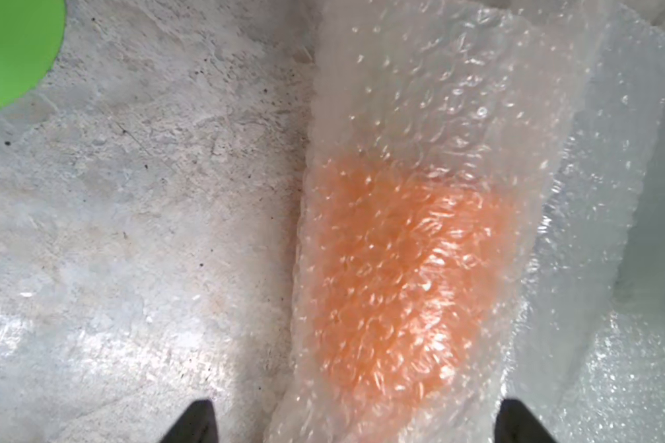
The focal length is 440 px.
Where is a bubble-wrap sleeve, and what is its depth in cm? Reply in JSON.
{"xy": [448, 88], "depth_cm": 15.1}
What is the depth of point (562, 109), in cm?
16.6
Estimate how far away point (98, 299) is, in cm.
18.0
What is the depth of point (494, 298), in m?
0.168
